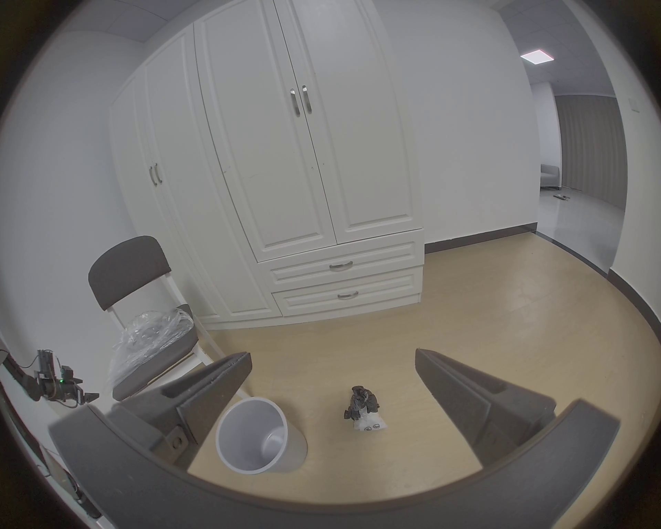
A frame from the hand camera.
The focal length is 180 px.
1. How far apart are the surface at [333, 351] and the surface at [441, 218] in real space, point to point, in cm? A rough figure will do. Say it as you would aloud.
one hundred twenty-four centimetres
2. The surface at [402, 111] vs the surface at [231, 340]: is the first one farther from the camera?
no
3. Which object has the greater depth, the surface at [472, 186] or the surface at [333, 351]?
the surface at [472, 186]
4. Depth reading at the surface at [394, 302], in cm? A rough figure will do. Say it as you would aloud.
ninety-five centimetres
5. Of the surface at [441, 218] and the surface at [216, 308], which is a longer way from the camera?
the surface at [441, 218]
6. How much is the distance from the surface at [472, 186] to the surface at [216, 308], in cm? A rough figure will do. Say it as you would aloud.
two hundred five centimetres
7. Next, the distance between the surface at [394, 302] and the surface at [402, 111]. I need it in cm. A rough figure will do. Say it as you would aloud.
ninety centimetres
